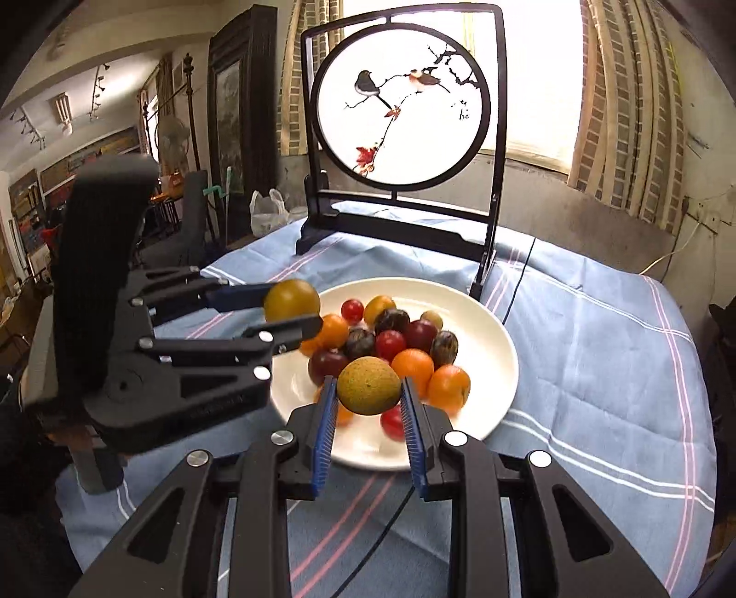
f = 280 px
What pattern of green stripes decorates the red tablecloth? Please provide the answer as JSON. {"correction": "The tablecloth is not red with green stripes; it is blue with white, pink and dark stripes."}
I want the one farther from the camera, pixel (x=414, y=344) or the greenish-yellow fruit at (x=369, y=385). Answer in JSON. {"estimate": "pixel (x=414, y=344)"}
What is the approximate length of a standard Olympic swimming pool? 50 metres.
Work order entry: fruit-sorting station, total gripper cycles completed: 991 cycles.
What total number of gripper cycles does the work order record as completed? The work order records 991 completed gripper cycles.
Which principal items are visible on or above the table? Plate, assorted fruit, grippers, framed round bird picture, tablecloth.
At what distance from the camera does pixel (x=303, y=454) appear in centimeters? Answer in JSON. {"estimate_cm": 7.3}
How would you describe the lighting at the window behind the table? Very bright and overexposed.
